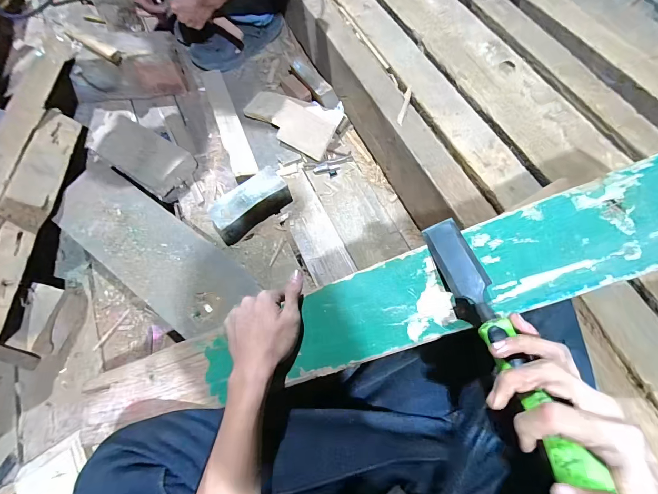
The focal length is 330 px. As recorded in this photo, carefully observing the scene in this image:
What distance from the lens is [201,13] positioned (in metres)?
0.746

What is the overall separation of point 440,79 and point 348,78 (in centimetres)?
19.4

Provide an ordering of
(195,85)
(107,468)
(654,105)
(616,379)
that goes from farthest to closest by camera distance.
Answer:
(195,85) > (654,105) > (616,379) > (107,468)

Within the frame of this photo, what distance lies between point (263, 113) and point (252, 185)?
8.44 inches

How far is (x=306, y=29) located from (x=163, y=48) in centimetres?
35.1

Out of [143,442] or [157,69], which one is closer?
[143,442]

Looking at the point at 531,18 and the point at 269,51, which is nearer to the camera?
the point at 531,18

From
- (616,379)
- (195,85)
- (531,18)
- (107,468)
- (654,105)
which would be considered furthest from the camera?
(195,85)

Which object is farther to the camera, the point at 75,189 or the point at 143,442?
the point at 75,189

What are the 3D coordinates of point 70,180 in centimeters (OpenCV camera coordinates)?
(-54.6, -14.0, 70.2)

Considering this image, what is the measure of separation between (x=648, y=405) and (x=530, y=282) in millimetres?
261

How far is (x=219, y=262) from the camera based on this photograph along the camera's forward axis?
1.899ft

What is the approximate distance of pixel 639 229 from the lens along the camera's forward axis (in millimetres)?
303

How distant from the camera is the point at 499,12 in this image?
747 mm

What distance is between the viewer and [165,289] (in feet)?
1.850

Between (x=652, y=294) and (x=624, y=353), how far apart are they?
0.320ft

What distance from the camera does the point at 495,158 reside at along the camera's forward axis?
56.0 cm

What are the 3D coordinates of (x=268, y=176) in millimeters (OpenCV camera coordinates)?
(-127, -148, 697)

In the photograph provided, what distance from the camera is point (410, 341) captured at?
0.352 m

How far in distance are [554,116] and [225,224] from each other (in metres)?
0.641

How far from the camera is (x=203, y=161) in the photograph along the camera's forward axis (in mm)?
780

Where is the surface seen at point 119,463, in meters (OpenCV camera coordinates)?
(-0.222, 0.228, 0.351)

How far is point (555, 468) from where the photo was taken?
21.7 centimetres
